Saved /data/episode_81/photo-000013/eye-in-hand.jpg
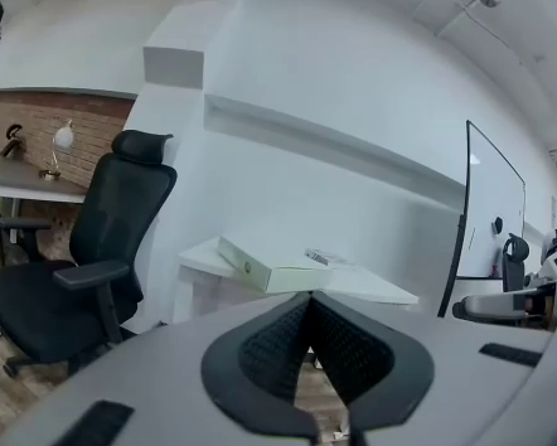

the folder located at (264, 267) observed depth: 17.1 inches.
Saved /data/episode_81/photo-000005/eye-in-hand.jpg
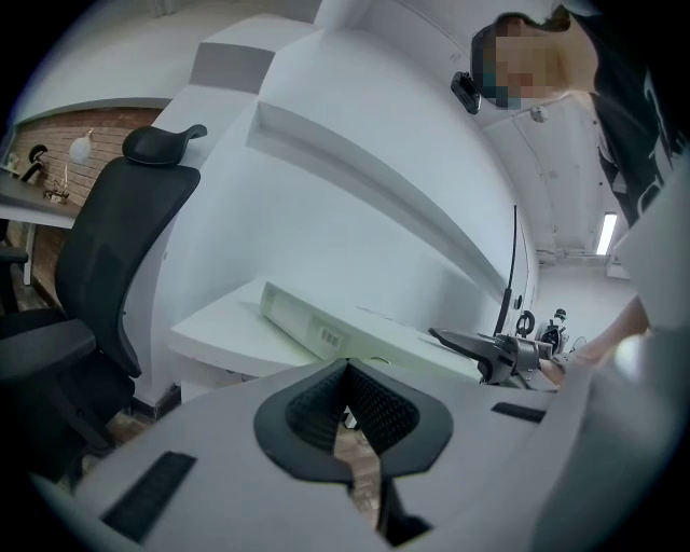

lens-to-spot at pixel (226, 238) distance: 23.6 inches.
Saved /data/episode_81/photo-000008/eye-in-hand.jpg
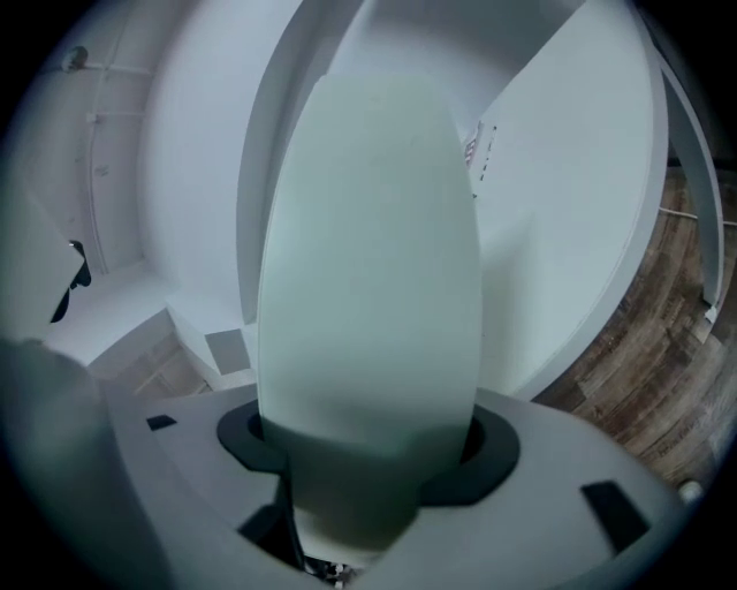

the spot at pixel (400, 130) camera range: 2.6 inches.
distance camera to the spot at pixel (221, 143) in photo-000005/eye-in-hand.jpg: 16.3 inches.
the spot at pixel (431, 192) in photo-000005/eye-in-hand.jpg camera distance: 32.6 inches.
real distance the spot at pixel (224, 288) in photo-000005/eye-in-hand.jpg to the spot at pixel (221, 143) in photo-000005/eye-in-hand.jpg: 22.9 inches.
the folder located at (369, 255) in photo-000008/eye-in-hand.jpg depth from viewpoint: 2.3 inches.
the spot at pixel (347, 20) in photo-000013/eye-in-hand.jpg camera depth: 36.3 inches.
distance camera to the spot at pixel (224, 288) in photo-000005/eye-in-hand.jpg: 23.9 inches.
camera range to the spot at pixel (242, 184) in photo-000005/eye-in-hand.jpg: 23.7 inches.
